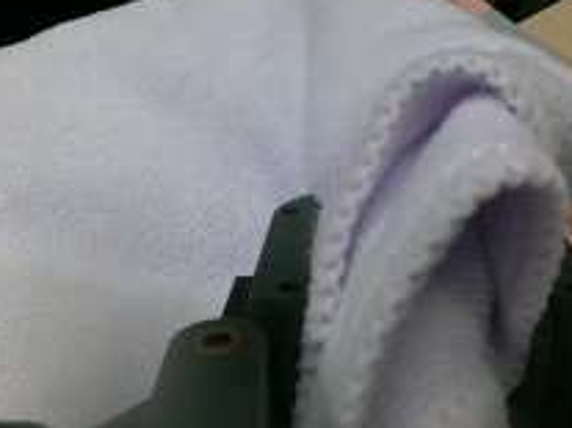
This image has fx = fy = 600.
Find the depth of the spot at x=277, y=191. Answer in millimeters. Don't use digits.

one hundred forty-nine millimetres

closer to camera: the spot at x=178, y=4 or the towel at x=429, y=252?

the towel at x=429, y=252

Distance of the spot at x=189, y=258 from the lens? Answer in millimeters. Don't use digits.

one hundred forty-six millimetres

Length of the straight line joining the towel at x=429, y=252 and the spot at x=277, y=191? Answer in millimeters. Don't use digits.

eighty-seven millimetres

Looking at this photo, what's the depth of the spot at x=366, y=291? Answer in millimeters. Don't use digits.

sixty-nine millimetres

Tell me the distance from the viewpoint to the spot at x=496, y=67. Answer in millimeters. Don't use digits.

seventy millimetres

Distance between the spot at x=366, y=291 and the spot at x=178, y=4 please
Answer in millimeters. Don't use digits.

one hundred forty millimetres

